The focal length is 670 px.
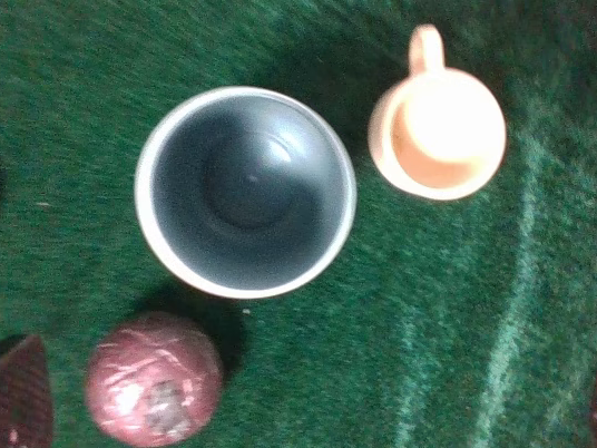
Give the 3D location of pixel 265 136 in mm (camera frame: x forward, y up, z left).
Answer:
(314, 41, 15)

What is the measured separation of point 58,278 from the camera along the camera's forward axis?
1.082 ft

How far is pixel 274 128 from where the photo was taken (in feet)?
0.981

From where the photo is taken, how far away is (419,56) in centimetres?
31.1

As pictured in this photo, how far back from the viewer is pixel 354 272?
341 millimetres

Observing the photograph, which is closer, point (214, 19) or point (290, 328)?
point (214, 19)

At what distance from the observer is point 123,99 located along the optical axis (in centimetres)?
32.0

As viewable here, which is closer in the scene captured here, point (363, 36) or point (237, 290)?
point (237, 290)

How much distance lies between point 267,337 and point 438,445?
0.350 ft

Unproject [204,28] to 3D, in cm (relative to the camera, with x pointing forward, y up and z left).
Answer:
(31.8, 9.2, 4.4)

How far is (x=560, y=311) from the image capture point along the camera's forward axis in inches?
13.86

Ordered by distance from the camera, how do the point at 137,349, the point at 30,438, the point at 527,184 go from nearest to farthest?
1. the point at 30,438
2. the point at 137,349
3. the point at 527,184

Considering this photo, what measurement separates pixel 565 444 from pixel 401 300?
0.118m

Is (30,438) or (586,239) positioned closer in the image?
(30,438)

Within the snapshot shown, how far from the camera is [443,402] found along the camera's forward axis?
35.4 cm

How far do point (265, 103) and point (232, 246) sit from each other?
0.253ft

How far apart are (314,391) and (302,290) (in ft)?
0.175

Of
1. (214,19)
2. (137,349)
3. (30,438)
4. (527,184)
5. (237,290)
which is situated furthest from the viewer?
(527,184)

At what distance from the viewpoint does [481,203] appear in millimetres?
341

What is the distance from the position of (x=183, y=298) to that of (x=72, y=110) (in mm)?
104

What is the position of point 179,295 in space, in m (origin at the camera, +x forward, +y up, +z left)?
(0.336, -0.036, 0.059)

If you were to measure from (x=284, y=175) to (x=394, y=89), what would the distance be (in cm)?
6.4

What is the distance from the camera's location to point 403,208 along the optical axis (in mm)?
338
